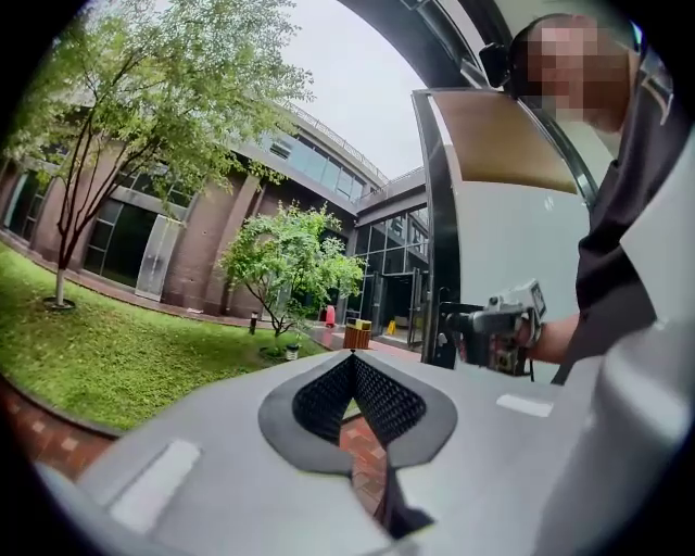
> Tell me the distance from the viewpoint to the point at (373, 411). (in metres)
approx. 0.081 metres
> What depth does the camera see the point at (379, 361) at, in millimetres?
approx. 94 millimetres
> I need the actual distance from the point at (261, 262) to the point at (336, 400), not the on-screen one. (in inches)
approx. 104.9 inches
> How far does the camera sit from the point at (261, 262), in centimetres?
approx. 236.1 centimetres
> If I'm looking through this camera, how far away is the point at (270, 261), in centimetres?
approx. 239.1 centimetres
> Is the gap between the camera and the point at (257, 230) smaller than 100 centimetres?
nope
